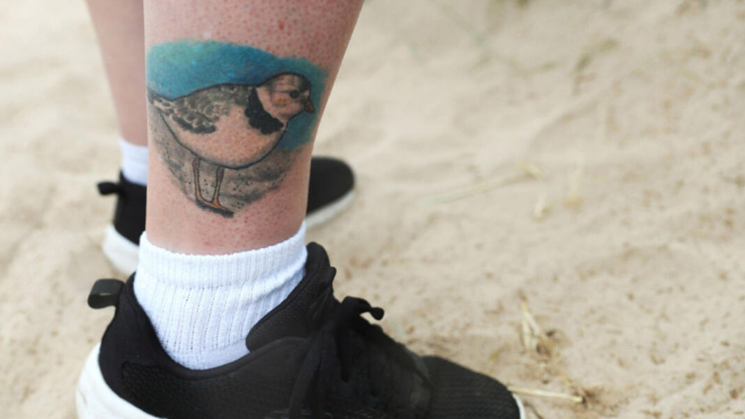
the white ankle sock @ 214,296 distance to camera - 48.3 cm
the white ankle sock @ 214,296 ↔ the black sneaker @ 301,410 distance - 8.3 cm
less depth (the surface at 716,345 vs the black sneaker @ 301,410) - The black sneaker @ 301,410
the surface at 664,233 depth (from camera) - 68.4 cm
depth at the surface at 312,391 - 48.3 cm
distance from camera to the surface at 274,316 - 48.4 cm
